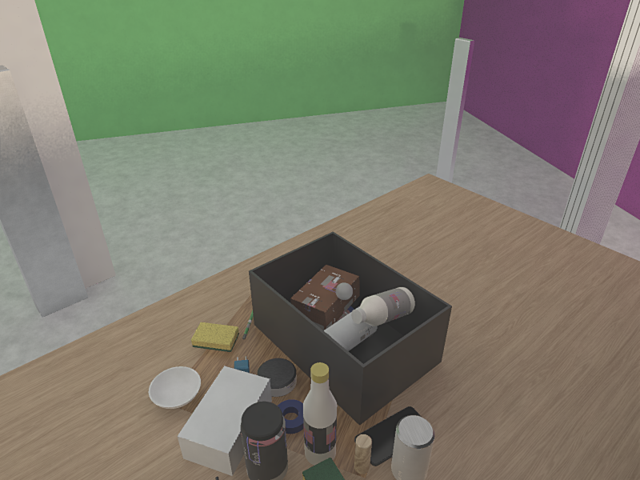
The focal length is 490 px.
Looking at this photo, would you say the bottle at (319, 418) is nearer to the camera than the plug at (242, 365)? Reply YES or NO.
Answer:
YES
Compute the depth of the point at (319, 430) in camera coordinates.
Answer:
~34 inches
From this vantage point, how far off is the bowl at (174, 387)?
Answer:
~42 inches
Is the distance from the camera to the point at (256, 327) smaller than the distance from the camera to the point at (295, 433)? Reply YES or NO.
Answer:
NO
